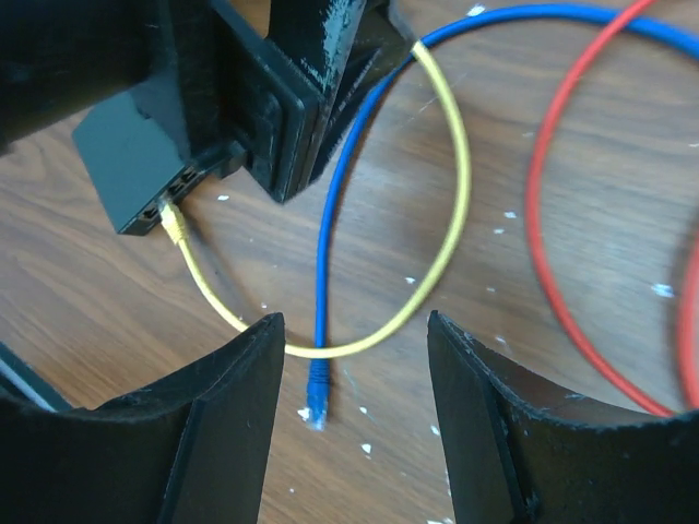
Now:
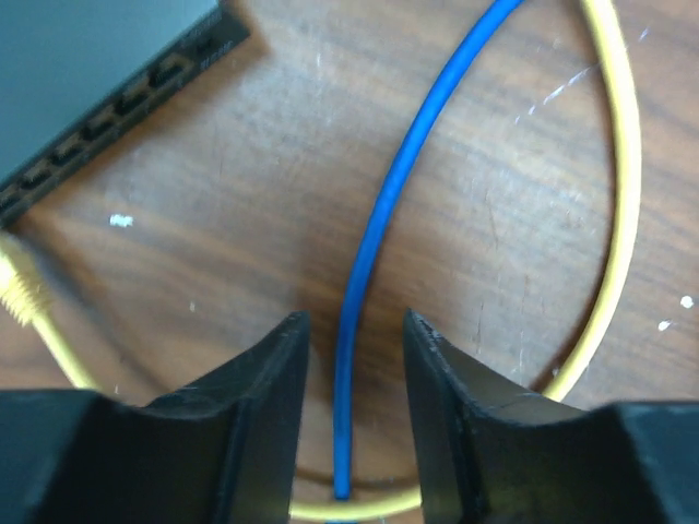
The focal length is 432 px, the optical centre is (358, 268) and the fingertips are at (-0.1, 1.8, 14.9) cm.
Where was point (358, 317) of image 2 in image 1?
[328, 239]
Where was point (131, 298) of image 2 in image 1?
[223, 238]
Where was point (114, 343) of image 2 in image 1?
[213, 264]
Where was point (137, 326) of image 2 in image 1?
[225, 253]
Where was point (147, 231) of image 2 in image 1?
[234, 202]
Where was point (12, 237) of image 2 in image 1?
[176, 206]
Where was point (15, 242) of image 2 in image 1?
[177, 209]
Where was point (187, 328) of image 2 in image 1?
[248, 252]
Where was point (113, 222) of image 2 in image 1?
[219, 198]
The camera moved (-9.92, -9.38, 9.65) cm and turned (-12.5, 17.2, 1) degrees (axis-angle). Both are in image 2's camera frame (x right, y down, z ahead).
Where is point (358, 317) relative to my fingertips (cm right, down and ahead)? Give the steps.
Match in image 1: (328, 239)
Lens distortion: small
Without the rotation = (328, 239) rotated by (12.5, -17.2, -1) degrees = (184, 137)
Parallax in y = 137 − 317 = -180 px
Pixels from centre = 137 − 268 = -131 px
Depth = (focal length × move down − pixels from centre × move ahead) / parallax = (432 × (-9.38) − (-131) × 9.65) / (-180) = (-4052.16 − (-1264.15)) / (-180) = -2788.01 / (-180) = 15.5 cm
Right of the camera = (x − centre x) × depth / focal length = (358 − 358) × 15.5 / 432 = 0.0 cm
Down from the camera = (y − centre y) × depth / focal length = (317 − 268) × 15.5 / 432 = 1.8 cm
Offset = (right, down, depth) − fingertips = (0.0, 1.8, 15.5) − (-0.1, 1.8, 14.9) = (0.1, 0.0, 0.6) cm
Is that point where the fingertips would close? yes
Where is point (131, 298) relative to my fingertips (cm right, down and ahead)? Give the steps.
Match in image 1: (223, 238)
Lens distortion: small
Without the rotation = (223, 238) rotated by (12.5, -17.2, -1) degrees = (48, 130)
Parallax in y = 130 − 298 = -168 px
Pixels from centre = 130 − 268 = -138 px
Depth = (focal length × move down − pixels from centre × move ahead) / parallax = (432 × (-9.38) − (-138) × 9.65) / (-168) = (-4052.16 − (-1331.7)) / (-168) = -2720.46 / (-168) = 16.2 cm
Right of the camera = (x − centre x) × depth / focal length = (131 − 358) × 16.2 / 432 = -8.5 cm
Down from the camera = (y − centre y) × depth / focal length = (298 − 268) × 16.2 / 432 = 1.1 cm
Offset = (right, down, depth) − fingertips = (-8.5, 1.1, 16.2) − (-0.1, 1.8, 14.9) = (-8.4, -0.7, 1.3) cm
Is that point where the fingertips would close? no
